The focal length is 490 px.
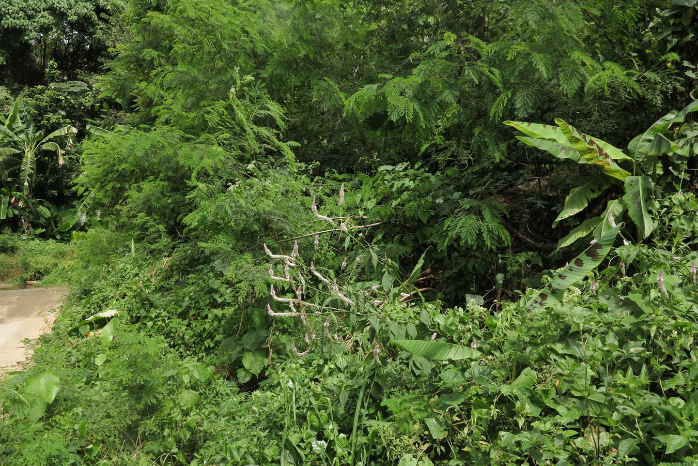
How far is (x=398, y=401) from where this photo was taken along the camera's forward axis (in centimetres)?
220

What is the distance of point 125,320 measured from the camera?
4560mm

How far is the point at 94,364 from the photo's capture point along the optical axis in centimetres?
372

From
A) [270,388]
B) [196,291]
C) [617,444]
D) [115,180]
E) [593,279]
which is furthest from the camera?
[115,180]

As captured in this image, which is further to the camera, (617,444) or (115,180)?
(115,180)

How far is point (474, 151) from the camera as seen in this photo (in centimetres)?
372

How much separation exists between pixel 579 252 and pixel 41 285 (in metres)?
9.75

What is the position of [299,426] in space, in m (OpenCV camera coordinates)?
(-0.25, 1.00, 2.51)

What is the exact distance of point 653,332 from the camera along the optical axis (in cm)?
189

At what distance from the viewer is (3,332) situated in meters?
5.90

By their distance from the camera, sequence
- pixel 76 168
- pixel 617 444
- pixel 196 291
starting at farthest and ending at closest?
pixel 76 168 > pixel 196 291 > pixel 617 444

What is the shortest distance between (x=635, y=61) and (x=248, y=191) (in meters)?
3.09

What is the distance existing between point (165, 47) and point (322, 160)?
4.62m

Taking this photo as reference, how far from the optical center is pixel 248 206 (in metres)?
3.72

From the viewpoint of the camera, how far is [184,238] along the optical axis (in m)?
5.78

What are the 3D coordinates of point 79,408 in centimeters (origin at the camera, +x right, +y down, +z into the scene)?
(-162, 105, 291)

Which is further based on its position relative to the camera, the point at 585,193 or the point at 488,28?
the point at 488,28

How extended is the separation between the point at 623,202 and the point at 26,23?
18.3m

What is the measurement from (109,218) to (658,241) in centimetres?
671

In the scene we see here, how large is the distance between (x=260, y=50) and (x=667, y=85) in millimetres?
3665

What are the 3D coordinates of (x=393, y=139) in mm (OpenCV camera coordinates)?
(460, -968, 5025)

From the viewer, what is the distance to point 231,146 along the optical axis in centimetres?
481
